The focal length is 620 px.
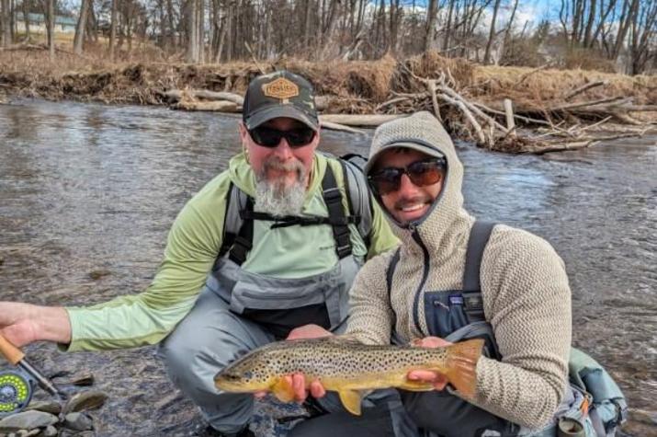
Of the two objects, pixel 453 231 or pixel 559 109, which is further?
pixel 559 109

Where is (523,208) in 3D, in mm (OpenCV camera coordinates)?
(2756, -143, 8719)

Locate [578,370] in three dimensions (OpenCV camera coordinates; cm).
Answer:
(99, 60, 245)

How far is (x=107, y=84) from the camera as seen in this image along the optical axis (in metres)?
26.5

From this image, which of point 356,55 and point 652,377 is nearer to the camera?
point 652,377

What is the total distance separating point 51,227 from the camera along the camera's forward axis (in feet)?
22.6

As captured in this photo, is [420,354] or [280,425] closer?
[420,354]

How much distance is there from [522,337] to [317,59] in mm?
25358

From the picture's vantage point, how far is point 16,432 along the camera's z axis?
297 cm

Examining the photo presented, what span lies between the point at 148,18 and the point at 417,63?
45.8m

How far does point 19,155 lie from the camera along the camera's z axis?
11.0 m

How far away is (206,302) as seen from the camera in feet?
10.9

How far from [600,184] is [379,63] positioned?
39.2 feet

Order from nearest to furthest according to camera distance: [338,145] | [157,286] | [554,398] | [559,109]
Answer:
[554,398] → [157,286] → [338,145] → [559,109]

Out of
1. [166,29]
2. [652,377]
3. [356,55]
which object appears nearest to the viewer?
[652,377]

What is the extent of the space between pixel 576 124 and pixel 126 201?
13540 mm

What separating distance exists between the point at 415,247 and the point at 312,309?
106cm

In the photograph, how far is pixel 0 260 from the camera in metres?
5.57

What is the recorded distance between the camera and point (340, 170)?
3449 millimetres

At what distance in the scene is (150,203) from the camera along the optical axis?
8.21 metres

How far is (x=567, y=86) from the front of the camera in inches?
950

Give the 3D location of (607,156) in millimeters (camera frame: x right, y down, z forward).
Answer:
(6547, -1443, 14445)

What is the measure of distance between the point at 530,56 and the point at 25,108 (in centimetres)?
3491
